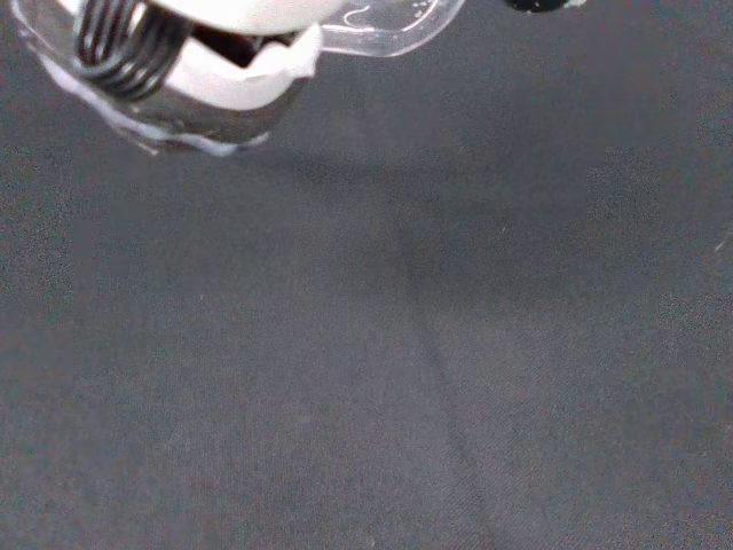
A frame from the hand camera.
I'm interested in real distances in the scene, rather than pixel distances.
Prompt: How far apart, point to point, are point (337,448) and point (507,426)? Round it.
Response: roughly 5 centimetres

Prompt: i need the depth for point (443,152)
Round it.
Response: roughly 29 centimetres

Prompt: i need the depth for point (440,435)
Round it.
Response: roughly 19 centimetres

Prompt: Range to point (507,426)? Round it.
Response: roughly 20 centimetres

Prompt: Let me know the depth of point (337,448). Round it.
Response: roughly 19 centimetres

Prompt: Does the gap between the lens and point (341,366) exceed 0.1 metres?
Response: yes

